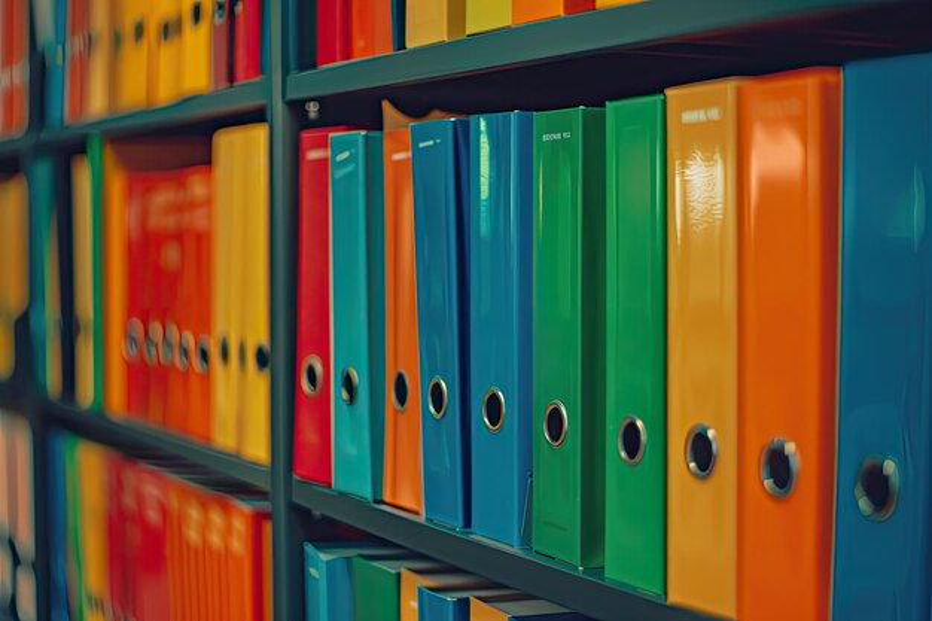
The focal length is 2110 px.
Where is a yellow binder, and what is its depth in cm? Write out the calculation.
Pixel: (255, 294)
Endpoints: (255, 124), (255, 460)
Span in the image = 460 - 124 = 336 px
Physical span: about 30.7 cm
Distance from the camera = focal length * physical span / span in the image = 2110 * 30.7 / 336 = 192.8 cm
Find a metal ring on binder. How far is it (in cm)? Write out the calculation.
Pixel: (877, 487)
Endpoints: (876, 520), (879, 456)
Span in the image = sqrt((879 - 876)^2 + (520 - 456)^2) = 64 px
Physical span: about 3.8 cm
Distance from the camera = focal length * physical span / span in the image = 2110 * 3.8 / 64 = 125.3 cm
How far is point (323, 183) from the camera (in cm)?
178.0
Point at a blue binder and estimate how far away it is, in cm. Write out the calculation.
Pixel: (499, 323)
Endpoints: (499, 115), (502, 541)
Span in the image = sqrt((502 - 499)^2 + (541 - 115)^2) = 426 px
Physical span: about 30.8 cm
Distance from the camera = focal length * physical span / span in the image = 2110 * 30.8 / 426 = 152.6 cm
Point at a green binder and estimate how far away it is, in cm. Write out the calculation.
Pixel: (636, 346)
Endpoints: (636, 100), (636, 587)
Span in the image = 587 - 100 = 487 px
Physical span: about 31.9 cm
Distance from the camera = focal length * physical span / span in the image = 2110 * 31.9 / 487 = 138.2 cm
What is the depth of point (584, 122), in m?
1.42
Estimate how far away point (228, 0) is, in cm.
199.3
